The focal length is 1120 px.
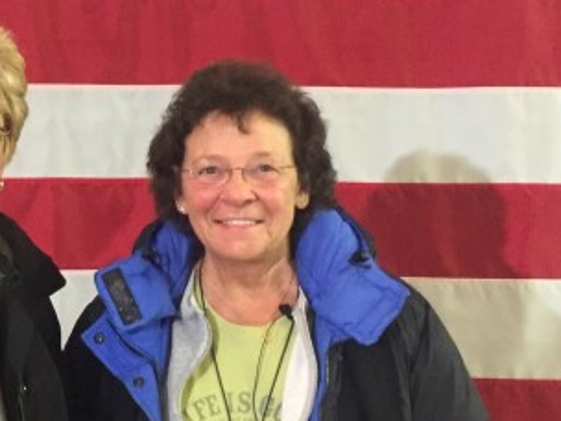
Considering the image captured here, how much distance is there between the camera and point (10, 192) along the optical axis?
8.23 feet

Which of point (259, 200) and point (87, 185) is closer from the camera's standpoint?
point (259, 200)

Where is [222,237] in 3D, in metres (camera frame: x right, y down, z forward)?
(-0.09, 0.04, 1.69)

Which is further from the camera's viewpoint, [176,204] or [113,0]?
[113,0]

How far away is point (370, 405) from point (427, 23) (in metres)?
1.20

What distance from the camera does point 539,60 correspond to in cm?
268

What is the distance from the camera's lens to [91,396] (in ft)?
5.95

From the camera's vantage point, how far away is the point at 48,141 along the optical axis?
8.29 feet

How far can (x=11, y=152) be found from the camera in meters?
1.60

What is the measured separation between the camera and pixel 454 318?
2.64m

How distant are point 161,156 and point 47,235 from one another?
2.52 feet

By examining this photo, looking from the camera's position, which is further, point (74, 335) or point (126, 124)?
point (126, 124)

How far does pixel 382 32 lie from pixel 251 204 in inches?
41.5

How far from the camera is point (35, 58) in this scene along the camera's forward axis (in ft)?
8.31

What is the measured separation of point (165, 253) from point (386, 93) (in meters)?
0.96

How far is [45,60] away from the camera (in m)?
2.54

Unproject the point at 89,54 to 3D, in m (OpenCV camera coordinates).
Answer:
(-0.44, -0.36, 2.55)

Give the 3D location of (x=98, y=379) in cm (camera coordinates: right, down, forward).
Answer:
(-30, 28, 181)

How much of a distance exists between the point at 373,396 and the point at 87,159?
1.08m

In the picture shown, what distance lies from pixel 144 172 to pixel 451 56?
0.74 metres

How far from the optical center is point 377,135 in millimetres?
2633
